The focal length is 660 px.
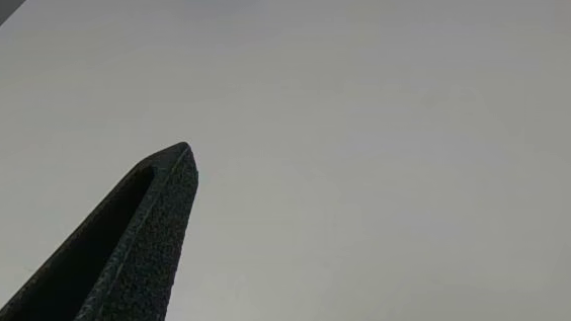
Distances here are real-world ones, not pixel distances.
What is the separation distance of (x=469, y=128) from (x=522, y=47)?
9.1 centimetres

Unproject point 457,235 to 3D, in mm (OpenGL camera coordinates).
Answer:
(75, -33, -278)

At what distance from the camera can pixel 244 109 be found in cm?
37.1

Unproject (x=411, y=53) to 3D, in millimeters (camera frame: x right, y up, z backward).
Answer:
(78, 66, -396)

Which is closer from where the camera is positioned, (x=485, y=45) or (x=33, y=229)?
(x=33, y=229)

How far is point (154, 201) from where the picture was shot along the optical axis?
105mm

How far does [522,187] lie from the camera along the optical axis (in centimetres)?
29.4

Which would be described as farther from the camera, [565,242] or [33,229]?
[33,229]

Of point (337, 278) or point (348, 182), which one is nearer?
point (337, 278)

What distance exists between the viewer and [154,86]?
15.80 inches

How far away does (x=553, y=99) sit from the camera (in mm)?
341

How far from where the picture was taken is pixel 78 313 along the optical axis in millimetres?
88

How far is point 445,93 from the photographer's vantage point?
359mm

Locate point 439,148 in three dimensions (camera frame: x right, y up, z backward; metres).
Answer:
(0.079, 0.006, -0.324)

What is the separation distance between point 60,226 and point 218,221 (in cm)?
7.3

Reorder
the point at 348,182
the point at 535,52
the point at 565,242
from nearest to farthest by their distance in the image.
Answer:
the point at 565,242
the point at 348,182
the point at 535,52

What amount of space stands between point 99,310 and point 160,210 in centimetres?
2.4

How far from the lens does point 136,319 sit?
0.096 metres

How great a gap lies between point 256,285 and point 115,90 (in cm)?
17.8

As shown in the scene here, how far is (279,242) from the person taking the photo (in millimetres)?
291

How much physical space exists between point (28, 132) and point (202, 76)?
97 millimetres

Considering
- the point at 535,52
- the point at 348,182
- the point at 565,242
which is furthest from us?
the point at 535,52

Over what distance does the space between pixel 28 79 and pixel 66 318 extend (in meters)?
0.363
